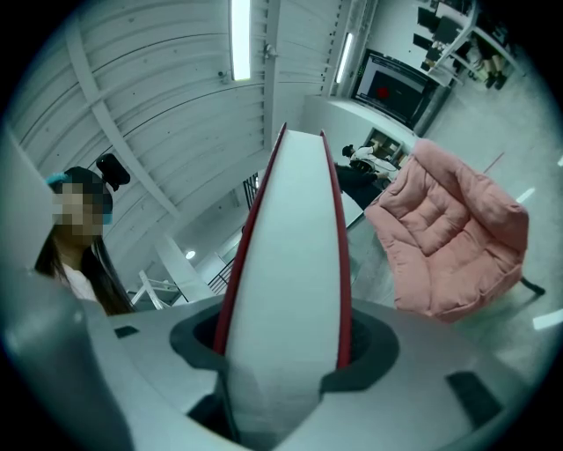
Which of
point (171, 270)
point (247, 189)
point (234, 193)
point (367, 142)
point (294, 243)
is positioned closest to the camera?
point (294, 243)

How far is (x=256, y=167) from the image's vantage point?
2244 mm

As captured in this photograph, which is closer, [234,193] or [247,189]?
[247,189]

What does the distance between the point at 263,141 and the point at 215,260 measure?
577.0cm

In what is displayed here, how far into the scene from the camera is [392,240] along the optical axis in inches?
25.33

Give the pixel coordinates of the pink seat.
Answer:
[449,233]

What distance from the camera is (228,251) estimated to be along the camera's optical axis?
613.4 centimetres

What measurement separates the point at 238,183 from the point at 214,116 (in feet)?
3.44

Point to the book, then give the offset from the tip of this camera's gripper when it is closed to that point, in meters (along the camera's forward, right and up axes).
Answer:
(289, 290), offset (-0.037, 0.011, 0.018)

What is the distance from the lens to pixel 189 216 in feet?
5.50

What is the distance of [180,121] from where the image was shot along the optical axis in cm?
103.1

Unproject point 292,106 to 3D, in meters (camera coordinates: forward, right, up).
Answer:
(2.107, 0.201, 2.427)

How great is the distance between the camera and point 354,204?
3.29 m

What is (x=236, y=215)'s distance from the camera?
230.57 inches

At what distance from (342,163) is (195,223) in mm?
5069

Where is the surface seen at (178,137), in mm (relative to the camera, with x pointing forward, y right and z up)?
(1136, -1217, 1047)

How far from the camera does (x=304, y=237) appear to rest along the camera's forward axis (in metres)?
0.09

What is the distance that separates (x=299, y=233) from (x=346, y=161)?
10.888 feet

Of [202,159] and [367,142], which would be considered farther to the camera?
[367,142]
